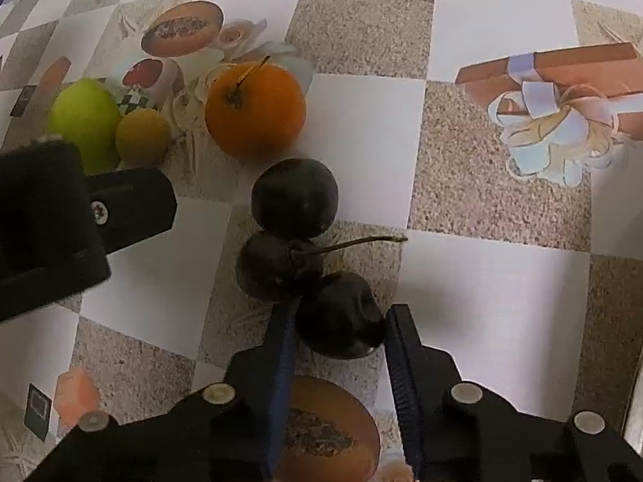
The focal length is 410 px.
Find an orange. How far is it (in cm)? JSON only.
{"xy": [254, 114], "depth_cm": 13.3}
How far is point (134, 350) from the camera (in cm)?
14.5
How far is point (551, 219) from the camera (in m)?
0.129
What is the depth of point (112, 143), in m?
0.159
